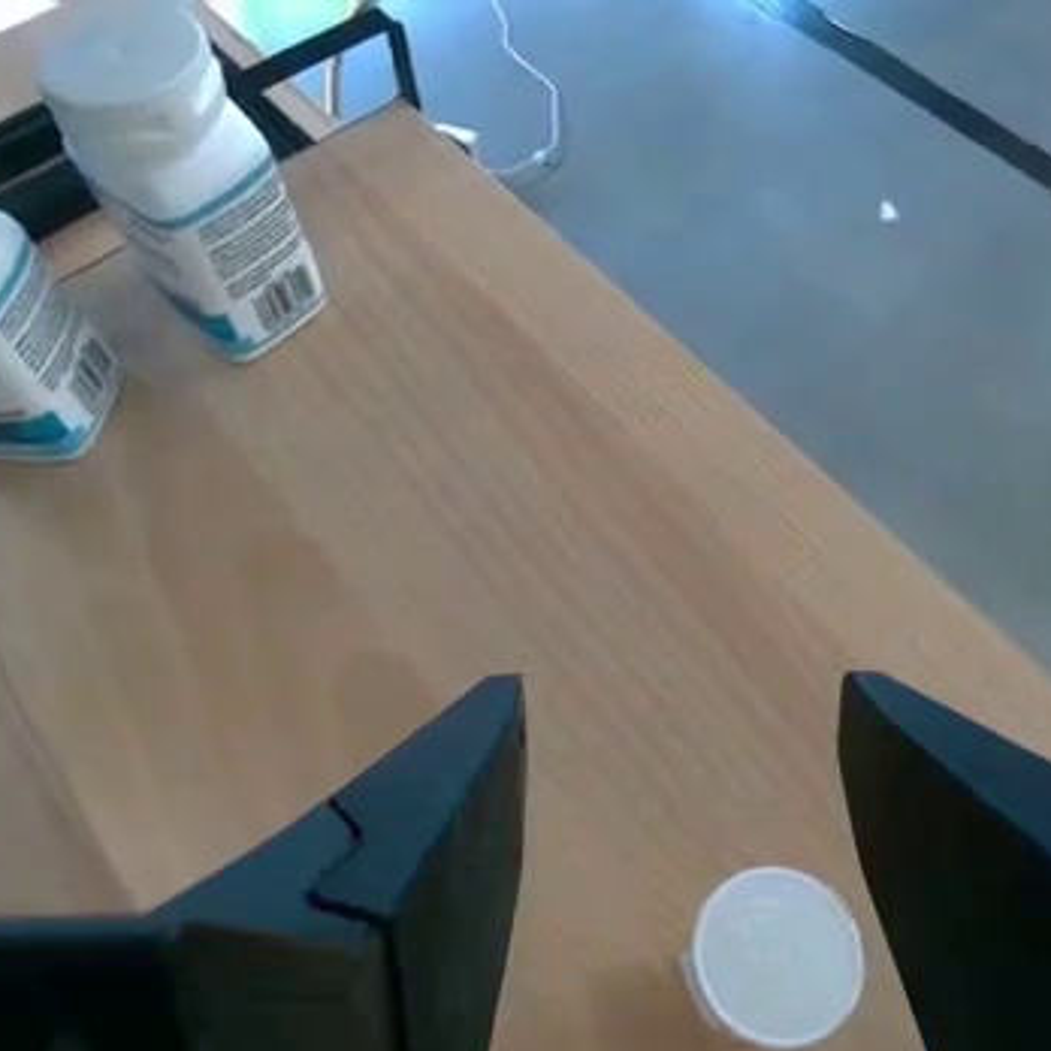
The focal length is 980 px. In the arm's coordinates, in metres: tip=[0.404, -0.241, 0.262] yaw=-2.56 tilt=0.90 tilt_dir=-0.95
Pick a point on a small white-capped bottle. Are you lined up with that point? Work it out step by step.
Small white-capped bottle: at (774, 958)
Spot straight below the gripper: (679, 916)
Gap right in the image ~ 0.014 m
Gap up in the image ~ -0.017 m
Image right, in the arm's axes = (cos(yaw), sin(yaw)) = (cos(-2.56), sin(-2.56)) = (-0.836, -0.549)
Image up, in the arm's axes = (-sin(yaw), cos(yaw)) = (0.549, -0.836)
Move = gap right * image right + gap up * image up = 0.014 * (-0.836, -0.549) + (-0.017) * (0.549, -0.836) = (-0.021, 0.007) m
Target = tip + move = (0.404, -0.241) + (-0.021, 0.007) = (0.383, -0.234) m
Length of the move = sqrt((-0.021)**2 + 0.007**2) = 0.022 m
Lined up (within 0.02 m)? 0.022 >= 0.02, so no
